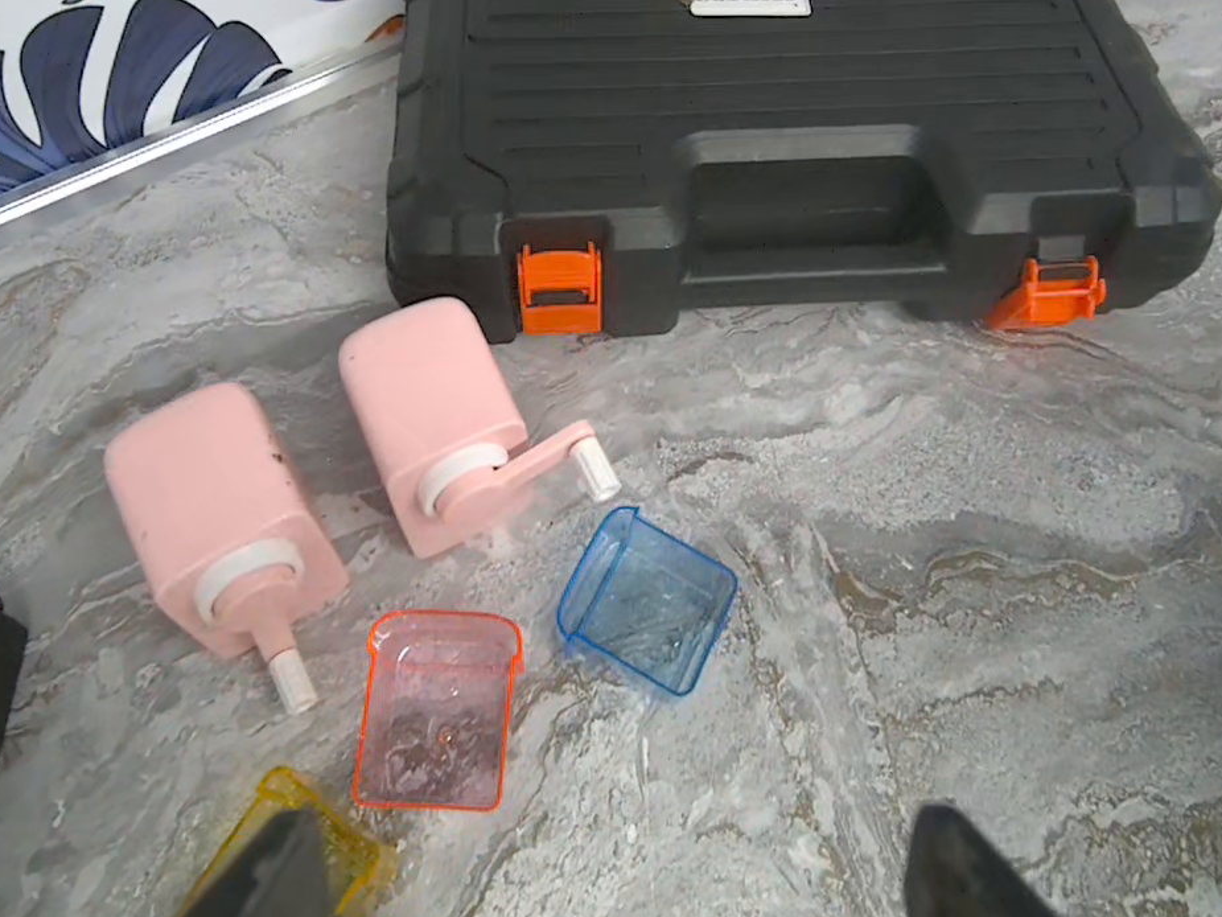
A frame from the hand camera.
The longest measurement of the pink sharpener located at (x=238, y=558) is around 4.4 in.
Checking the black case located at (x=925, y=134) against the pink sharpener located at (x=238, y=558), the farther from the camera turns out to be the black case.
